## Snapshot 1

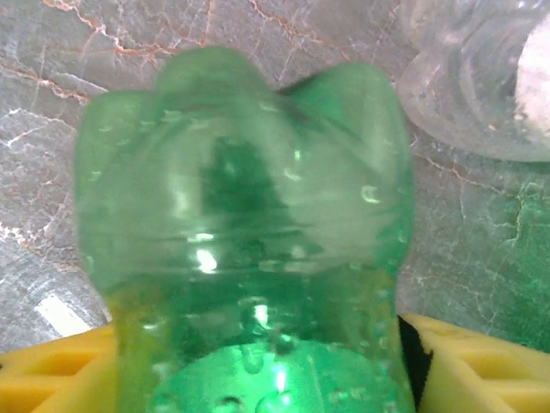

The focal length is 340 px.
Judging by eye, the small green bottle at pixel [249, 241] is 7 cm from the camera.
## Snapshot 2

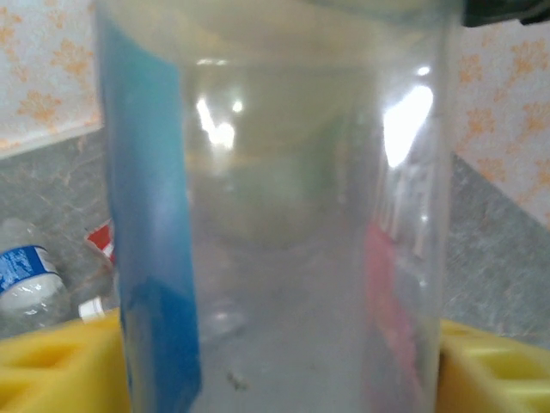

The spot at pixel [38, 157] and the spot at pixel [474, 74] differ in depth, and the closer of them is the spot at pixel [38, 157].
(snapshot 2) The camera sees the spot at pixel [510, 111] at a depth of 56 cm.
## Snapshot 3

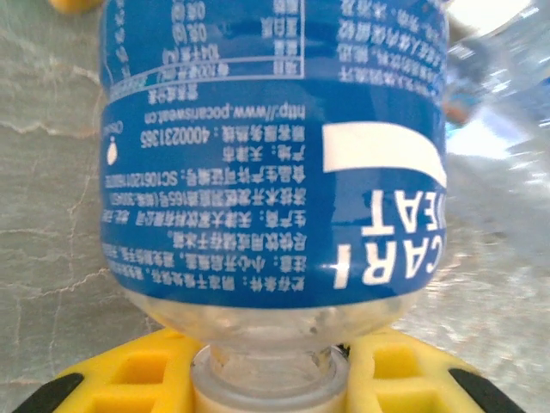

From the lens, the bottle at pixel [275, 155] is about 6 cm away.
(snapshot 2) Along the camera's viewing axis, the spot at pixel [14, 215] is 44 cm out.
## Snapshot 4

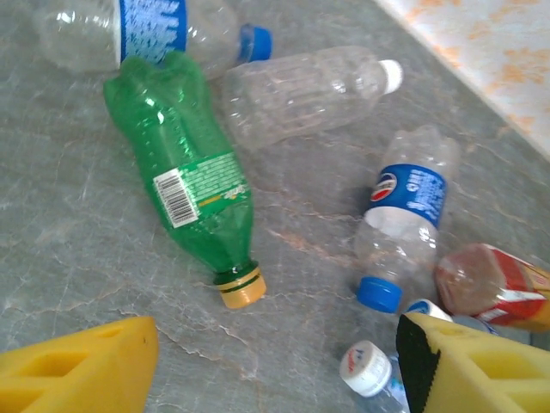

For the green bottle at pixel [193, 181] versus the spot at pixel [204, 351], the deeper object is the spot at pixel [204, 351].
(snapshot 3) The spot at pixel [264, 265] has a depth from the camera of 6 cm.
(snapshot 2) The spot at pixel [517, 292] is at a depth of 45 cm.
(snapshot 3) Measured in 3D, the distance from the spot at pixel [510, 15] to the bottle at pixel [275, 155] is 13 cm.
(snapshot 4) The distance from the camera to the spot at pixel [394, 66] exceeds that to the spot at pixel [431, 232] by 4 cm.
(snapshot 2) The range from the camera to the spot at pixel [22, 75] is 47 cm.
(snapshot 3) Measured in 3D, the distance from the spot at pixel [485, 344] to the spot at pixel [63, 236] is 19 cm.
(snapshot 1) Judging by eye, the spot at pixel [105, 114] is 9 cm from the camera.
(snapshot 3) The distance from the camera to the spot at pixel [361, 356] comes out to 7 cm.
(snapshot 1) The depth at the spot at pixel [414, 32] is 10 cm.
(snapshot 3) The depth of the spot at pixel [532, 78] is 13 cm.
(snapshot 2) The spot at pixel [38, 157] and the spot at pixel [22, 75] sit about 12 cm from each other.
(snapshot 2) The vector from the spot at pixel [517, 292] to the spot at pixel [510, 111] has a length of 30 cm.
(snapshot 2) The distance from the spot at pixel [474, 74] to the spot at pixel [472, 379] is 67 cm.
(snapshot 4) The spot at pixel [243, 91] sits 23 cm from the camera.
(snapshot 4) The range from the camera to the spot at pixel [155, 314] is 22 cm.
